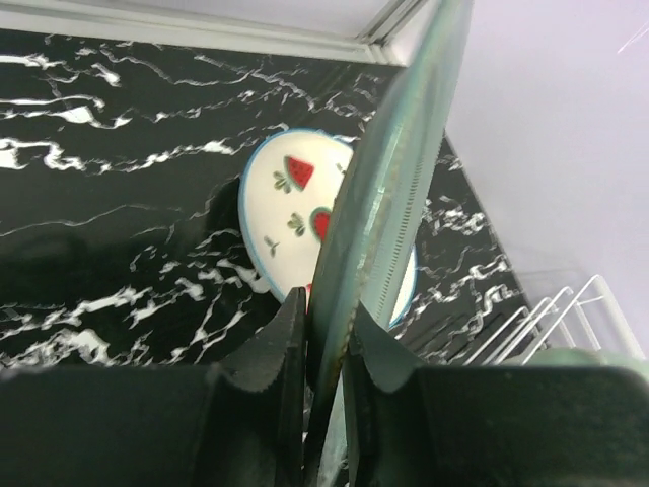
* **camera range to point (215, 183):** 13.7 inches
* **point (11, 357)/point (357, 65) farther from lens:** point (357, 65)
* **camera range to point (574, 179):** 20.3 inches
* **measured depth of point (183, 38):** 15.4 inches
* **point (625, 251) camera depth:** 19.5 inches
